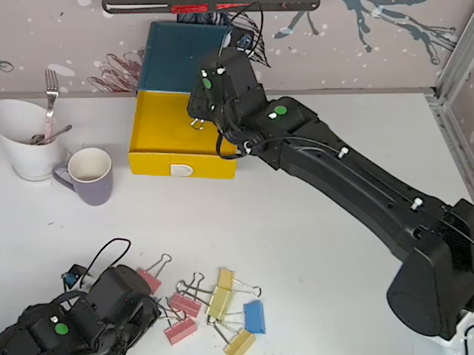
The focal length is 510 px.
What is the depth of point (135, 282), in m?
0.694
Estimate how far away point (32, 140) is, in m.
1.099
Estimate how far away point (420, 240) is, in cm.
50.0
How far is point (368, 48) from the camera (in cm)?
121.1
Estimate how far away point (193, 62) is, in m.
0.981
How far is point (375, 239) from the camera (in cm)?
55.9
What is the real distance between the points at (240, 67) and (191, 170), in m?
0.278
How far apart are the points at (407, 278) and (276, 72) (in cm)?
78.5
